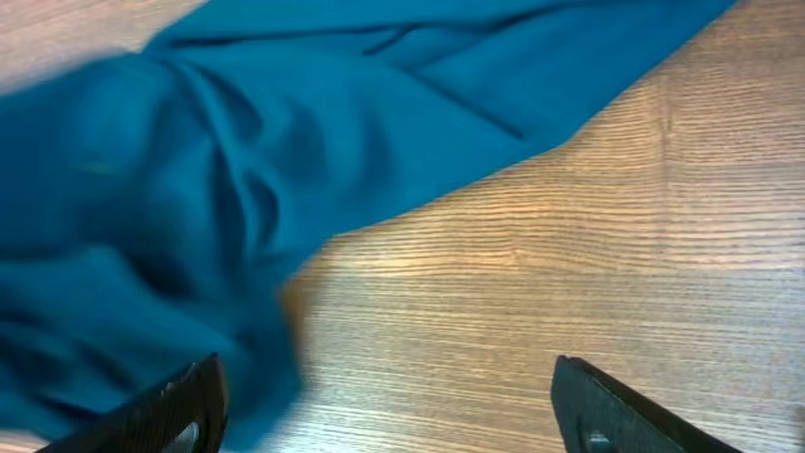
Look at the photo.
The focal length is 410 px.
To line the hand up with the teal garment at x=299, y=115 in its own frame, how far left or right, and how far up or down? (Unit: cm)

left by 6.4 centimetres and up by 2.7 centimetres

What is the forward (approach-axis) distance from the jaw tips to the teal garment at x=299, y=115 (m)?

0.194 metres

